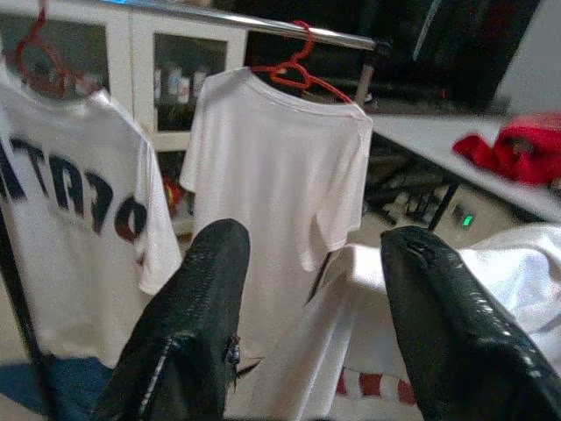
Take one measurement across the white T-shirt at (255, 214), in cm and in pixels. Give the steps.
Physical span ≈ 34.9 cm
Edges: (196, 201), (345, 236)
Span in the image = √((345 - 196)² + (236 - 201)²) = 153 px
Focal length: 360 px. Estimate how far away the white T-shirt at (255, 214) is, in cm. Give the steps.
Depth = focal length × physical span / span in the image = 360 × 34.9 / 153 = 82.1 cm
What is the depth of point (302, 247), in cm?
84.6
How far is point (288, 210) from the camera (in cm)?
81.9
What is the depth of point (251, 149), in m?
0.772
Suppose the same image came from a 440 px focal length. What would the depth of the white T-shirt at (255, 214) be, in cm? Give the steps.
Depth = focal length × physical span / span in the image = 440 × 34.9 / 153 = 100.4 cm
